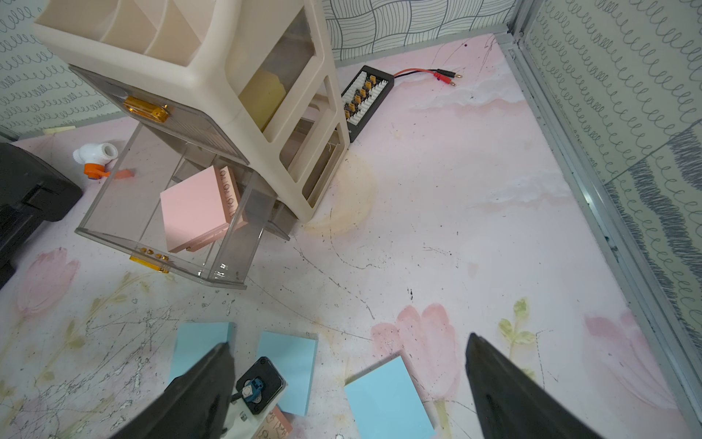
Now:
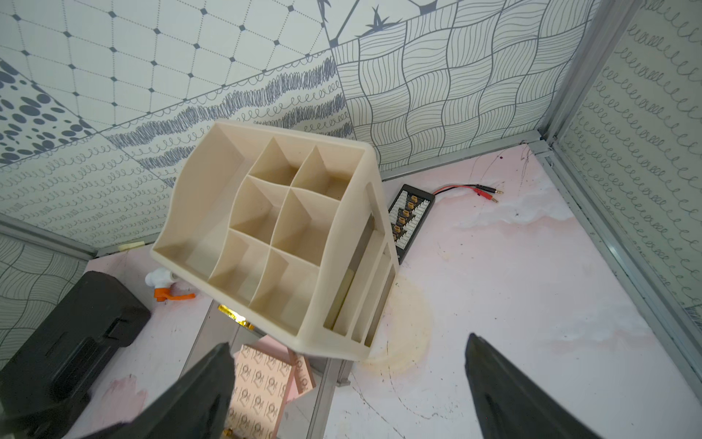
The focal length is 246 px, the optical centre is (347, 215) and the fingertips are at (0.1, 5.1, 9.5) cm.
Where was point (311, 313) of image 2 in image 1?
[209, 44]
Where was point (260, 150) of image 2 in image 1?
out of view
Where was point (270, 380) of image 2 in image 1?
[193, 192]
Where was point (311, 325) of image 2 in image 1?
[208, 59]
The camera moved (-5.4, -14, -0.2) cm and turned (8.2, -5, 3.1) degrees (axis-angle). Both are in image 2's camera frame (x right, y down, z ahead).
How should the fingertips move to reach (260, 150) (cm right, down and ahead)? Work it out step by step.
Match in image 1: out of view, so can't triangulate
Depth: about 28.9 cm
Right of the camera: about -10.2 cm
Down from the camera: about -7.0 cm
Offset = (right, down, depth) - fingertips = (-10.2, -7.0, 28.9) - (0.1, 5.1, 9.5) = (-10.3, -12.1, 19.4) cm
Is that point where the fingertips would close? no
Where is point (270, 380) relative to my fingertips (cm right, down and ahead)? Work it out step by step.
Match in image 1: (193, 192)
Lens distortion: small, but non-square pixels can throw off triangulation
Depth: about 29.6 cm
Right of the camera: about -9.2 cm
Down from the camera: about 18.6 cm
Offset = (right, down, depth) - fingertips = (-9.2, 18.6, 29.6) - (0.1, 5.1, 9.5) = (-9.3, 13.5, 20.1) cm
Is that point where the fingertips would close? no
